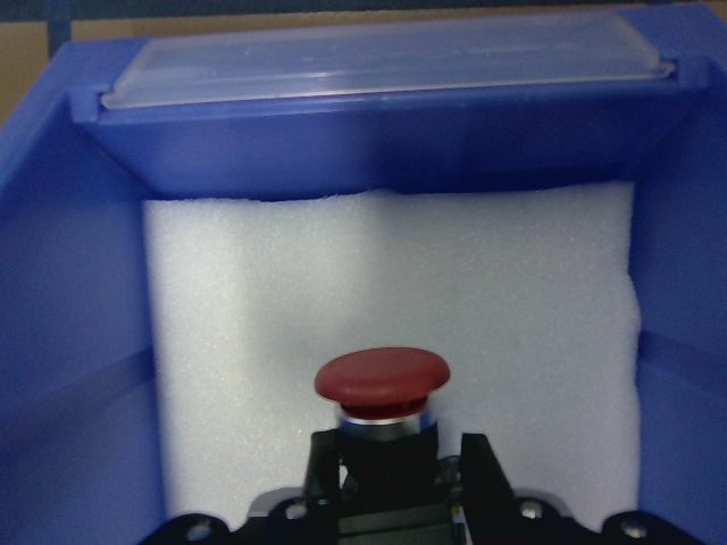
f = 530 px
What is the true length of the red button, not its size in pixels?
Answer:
3.8 cm
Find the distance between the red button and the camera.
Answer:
14.8 cm
